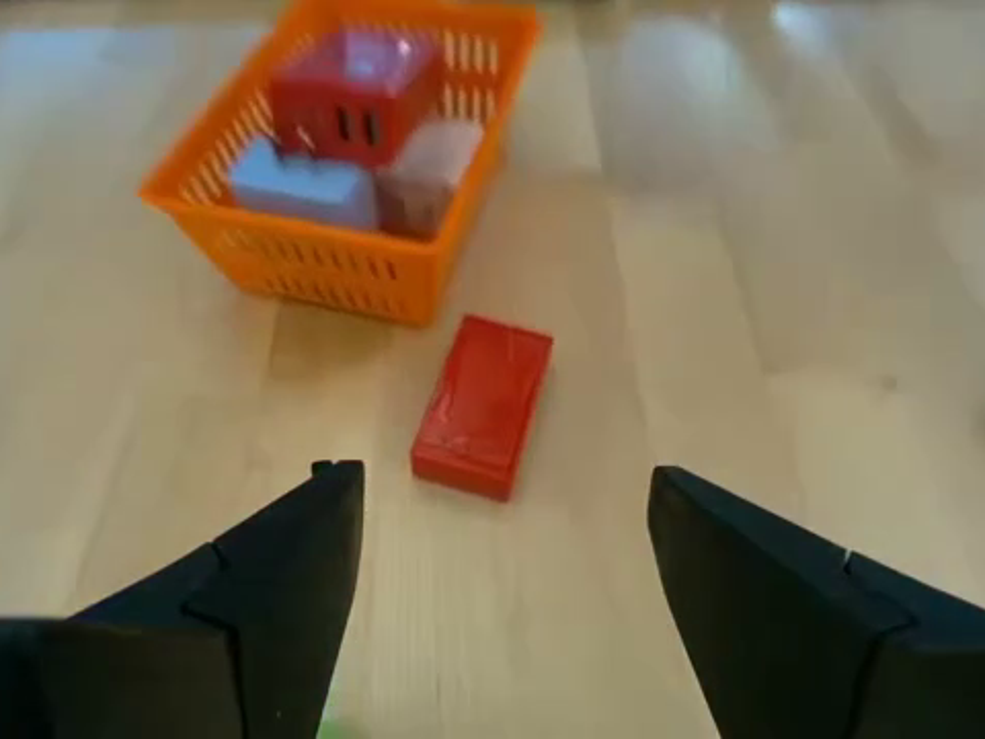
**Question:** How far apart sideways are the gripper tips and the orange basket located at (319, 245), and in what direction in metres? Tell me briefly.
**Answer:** About 0.053 m to the left, I think.

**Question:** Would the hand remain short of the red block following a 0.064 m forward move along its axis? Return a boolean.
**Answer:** true

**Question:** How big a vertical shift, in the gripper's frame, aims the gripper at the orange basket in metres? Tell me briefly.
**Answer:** Should be 0.020 m up.

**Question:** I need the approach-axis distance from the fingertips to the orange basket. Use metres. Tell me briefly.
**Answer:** 0.133 m along the approach axis.

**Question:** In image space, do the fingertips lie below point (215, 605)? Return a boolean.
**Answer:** False.

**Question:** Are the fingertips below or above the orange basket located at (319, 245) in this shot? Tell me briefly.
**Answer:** The fingertips appear below the orange basket located at (319, 245) in the shot.

